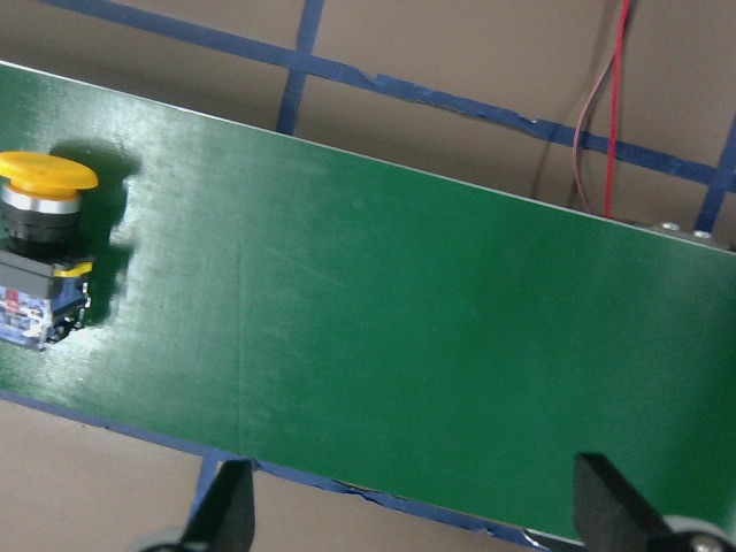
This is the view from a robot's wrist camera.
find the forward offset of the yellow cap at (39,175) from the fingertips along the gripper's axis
Something like 6.5 centimeters.
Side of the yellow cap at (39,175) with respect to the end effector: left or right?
I'd say left.
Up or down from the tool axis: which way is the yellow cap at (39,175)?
The gripper should go up.
